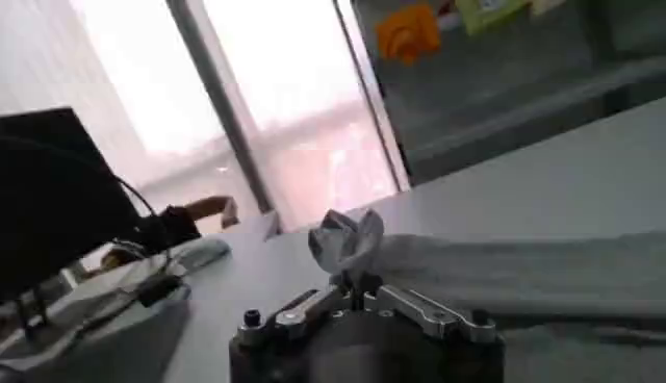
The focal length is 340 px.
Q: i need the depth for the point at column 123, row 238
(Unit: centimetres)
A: It's roughly 156.4 cm from the lens.
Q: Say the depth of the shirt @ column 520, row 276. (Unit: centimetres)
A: Around 30.4 cm.
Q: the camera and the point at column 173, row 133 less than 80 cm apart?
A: No
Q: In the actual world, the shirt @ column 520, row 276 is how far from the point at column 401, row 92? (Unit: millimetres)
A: About 1265 mm, straight-line.
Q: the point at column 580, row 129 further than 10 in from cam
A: Yes
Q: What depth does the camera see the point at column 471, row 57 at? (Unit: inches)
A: Its depth is about 55.6 in.
